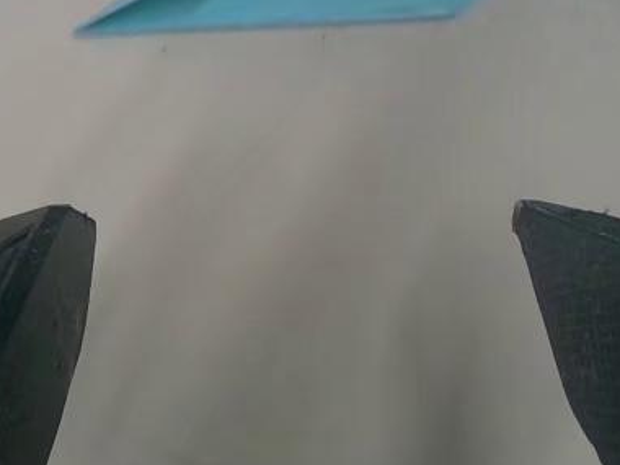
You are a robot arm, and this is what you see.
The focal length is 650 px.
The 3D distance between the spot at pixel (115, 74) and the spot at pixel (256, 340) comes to 87 millimetres.
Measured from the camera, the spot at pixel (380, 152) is 166 millimetres away.
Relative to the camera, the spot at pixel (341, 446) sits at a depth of 137 millimetres.
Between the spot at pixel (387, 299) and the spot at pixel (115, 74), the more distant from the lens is the spot at pixel (115, 74).
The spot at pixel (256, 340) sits 148 millimetres from the camera.
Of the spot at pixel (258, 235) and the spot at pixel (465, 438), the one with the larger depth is the spot at pixel (258, 235).
